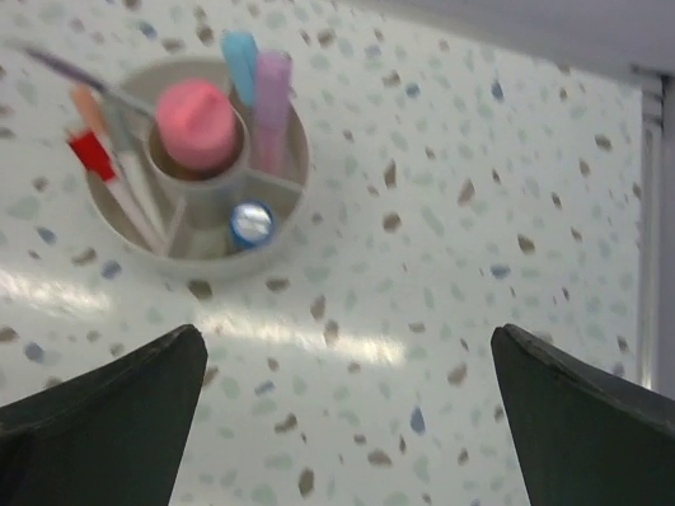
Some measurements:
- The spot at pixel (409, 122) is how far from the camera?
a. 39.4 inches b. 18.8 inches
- b
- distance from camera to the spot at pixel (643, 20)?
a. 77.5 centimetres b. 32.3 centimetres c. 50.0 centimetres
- c
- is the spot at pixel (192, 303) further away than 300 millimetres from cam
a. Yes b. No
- a
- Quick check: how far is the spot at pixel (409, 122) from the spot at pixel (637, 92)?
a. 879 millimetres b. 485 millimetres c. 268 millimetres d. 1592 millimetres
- c
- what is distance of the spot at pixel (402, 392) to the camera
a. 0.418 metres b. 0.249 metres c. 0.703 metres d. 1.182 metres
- a
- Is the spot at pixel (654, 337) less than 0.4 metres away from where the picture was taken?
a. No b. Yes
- a
